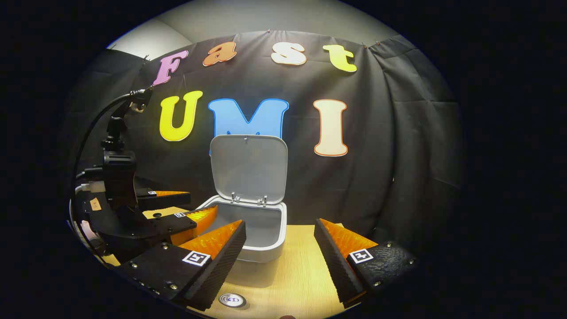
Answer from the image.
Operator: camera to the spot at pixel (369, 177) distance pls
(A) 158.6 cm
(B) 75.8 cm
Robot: (B) 75.8 cm
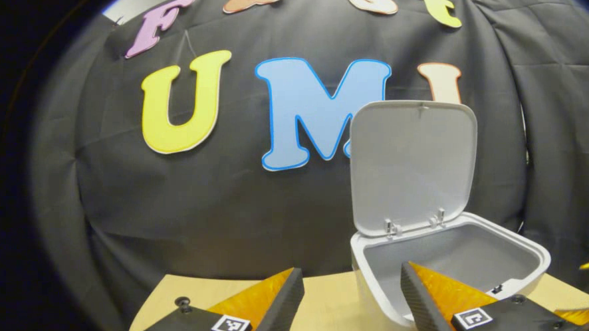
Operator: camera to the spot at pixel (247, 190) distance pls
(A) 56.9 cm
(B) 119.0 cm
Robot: (A) 56.9 cm
